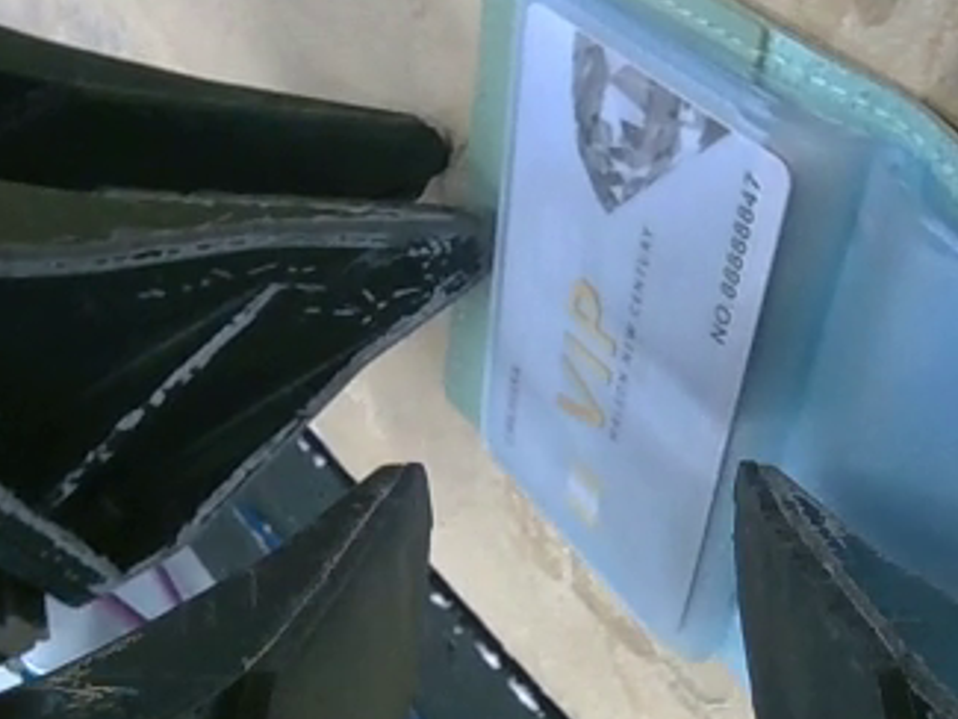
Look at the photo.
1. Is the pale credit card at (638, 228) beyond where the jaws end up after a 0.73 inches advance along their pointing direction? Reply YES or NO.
YES
